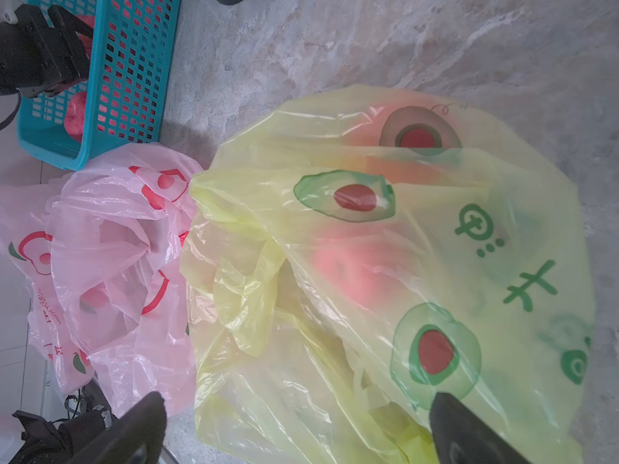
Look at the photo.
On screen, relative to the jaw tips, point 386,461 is lower.
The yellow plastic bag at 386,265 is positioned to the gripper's right.
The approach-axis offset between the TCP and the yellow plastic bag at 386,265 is 5.1 cm.
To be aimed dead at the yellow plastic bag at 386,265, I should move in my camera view up.
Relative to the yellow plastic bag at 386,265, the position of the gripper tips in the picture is lower.
